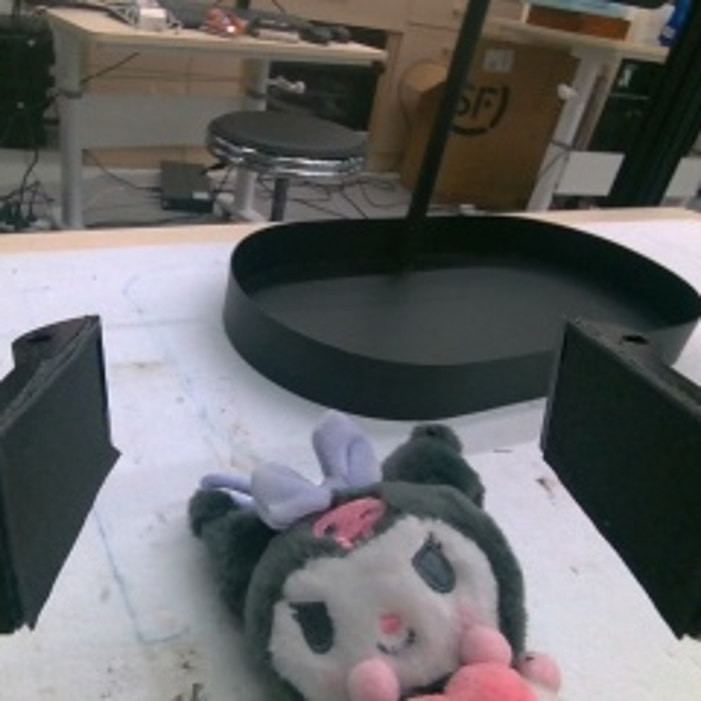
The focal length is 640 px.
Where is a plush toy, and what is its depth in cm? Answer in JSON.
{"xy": [369, 571], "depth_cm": 13.3}
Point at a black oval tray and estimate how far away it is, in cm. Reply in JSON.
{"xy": [398, 325], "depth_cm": 35.1}
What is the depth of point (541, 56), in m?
2.26
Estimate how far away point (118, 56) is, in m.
1.68
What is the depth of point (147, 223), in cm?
204.9
